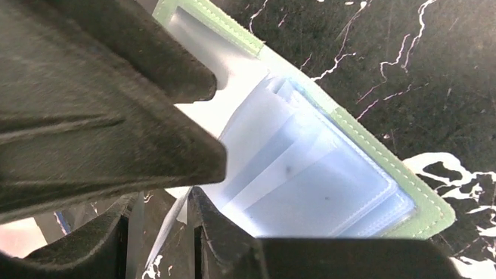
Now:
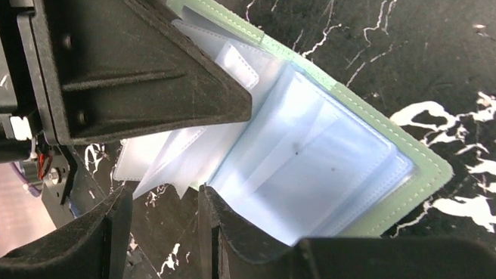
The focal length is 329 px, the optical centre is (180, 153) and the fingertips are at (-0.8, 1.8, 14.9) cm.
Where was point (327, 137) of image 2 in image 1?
[323, 164]
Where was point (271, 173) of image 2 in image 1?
[261, 195]
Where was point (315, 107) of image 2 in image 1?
[313, 132]
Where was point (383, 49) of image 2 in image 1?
[400, 88]
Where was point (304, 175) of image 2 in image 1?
[295, 200]
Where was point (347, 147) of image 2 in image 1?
[344, 178]
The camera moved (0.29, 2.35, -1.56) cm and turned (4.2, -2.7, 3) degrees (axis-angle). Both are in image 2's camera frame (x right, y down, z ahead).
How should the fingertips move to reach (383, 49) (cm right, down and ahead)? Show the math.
Match in image 1: (400, 88)
Lens distortion: small
With the camera's turn undone = (400, 88) rotated by (-4.2, 2.7, -3) degrees = (417, 99)
Disparity in y = 99 - 49 = 50 px
Pixels from centre = 99 - 153 = -54 px
Depth = (focal length * move down - pixels from centre * move ahead) / disparity = (329 * 2.35 - (-54) * (-1.56)) / 50 = (773.15 - 84.24) / 50 = 688.91 / 50 = 13.8 cm
Right of the camera = (x - centre x) * depth / focal length = (383 - 180) * 13.8 / 329 = 8.5 cm
Down from the camera = (y - centre y) * depth / focal length = (49 - 153) * 13.8 / 329 = -4.4 cm
Offset = (right, down, depth) - fingertips = (8.5, -4.4, 13.8) - (-0.8, 1.8, 14.9) = (9.3, -6.2, -1.1) cm
Is that point where the fingertips would close? no
